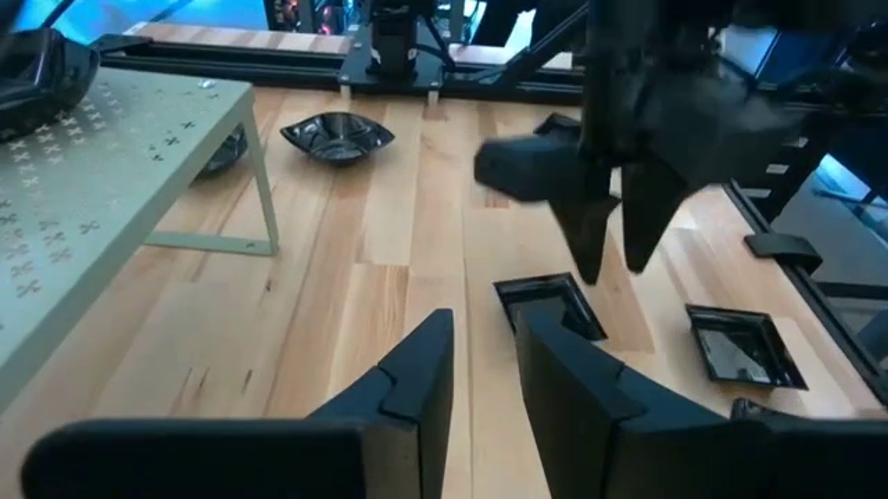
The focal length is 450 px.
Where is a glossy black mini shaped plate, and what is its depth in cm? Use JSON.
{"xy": [337, 137], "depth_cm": 45.2}
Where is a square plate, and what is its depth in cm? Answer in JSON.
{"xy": [550, 291], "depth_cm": 33.5}
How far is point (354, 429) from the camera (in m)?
0.04
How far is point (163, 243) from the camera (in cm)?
35.2
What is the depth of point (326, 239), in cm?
37.1
